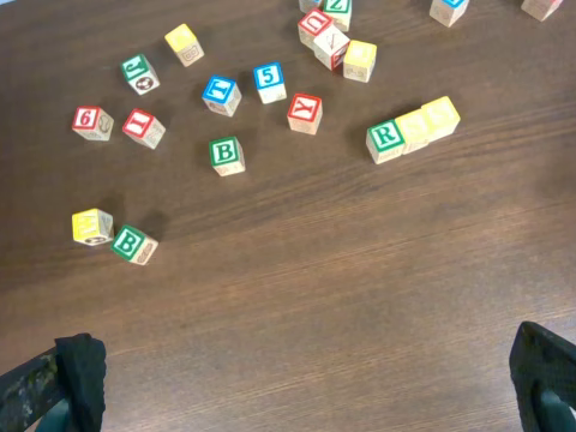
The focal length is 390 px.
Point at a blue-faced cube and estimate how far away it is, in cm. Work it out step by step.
Location: (269, 77)
Edges: (265, 65), (275, 101)
Span in the image = √((275 − 265)² + (101 − 65)²) = 37 px
True span ≈ 4.0 cm
Distance from the camera = focal length × true span ÷ span in the image = 390 × 4.0 ÷ 37 = 42.2 cm
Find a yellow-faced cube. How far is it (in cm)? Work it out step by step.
Location: (94, 221)
Edges: (92, 209), (92, 245)
Span in the image = 245 − 209 = 36 px
True span ≈ 4.0 cm
Distance from the camera = focal length × true span ÷ span in the image = 390 × 4.0 ÷ 36 = 43.3 cm
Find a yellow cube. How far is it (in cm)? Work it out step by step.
Location: (443, 119)
Edges: (434, 100), (446, 134)
Span in the image = √((446 − 434)² + (134 − 100)²) = 36 px
True span ≈ 3.7 cm
Distance from the camera = focal length × true span ÷ span in the image = 390 × 3.7 ÷ 36 = 40.1 cm
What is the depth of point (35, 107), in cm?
50.5
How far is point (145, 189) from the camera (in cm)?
45.3
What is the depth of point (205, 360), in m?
0.395
